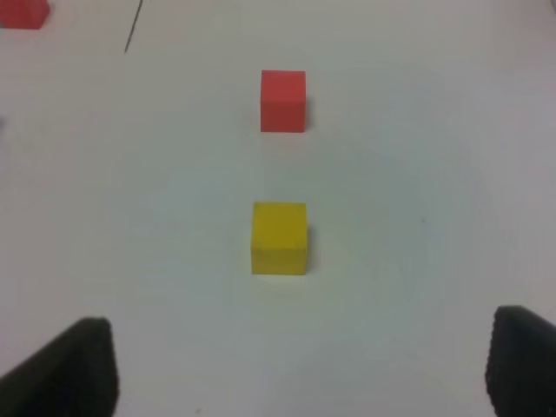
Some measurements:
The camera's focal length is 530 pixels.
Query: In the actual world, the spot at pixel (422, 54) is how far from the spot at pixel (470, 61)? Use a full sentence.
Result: The vector from the spot at pixel (422, 54) to the spot at pixel (470, 61) has a length of 4.9 centimeters.
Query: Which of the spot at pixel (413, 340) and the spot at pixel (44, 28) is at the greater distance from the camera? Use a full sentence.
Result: Ranking the spot at pixel (413, 340) and the spot at pixel (44, 28) by depth, the farther comes out as the spot at pixel (44, 28).
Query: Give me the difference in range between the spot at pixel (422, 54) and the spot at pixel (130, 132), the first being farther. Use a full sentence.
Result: The difference in camera distance, the spot at pixel (422, 54) minus the spot at pixel (130, 132), is 7.6 centimeters.
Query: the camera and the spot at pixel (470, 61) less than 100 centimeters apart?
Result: Yes.
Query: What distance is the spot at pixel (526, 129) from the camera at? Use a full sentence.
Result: The depth of the spot at pixel (526, 129) is 49.7 centimeters.
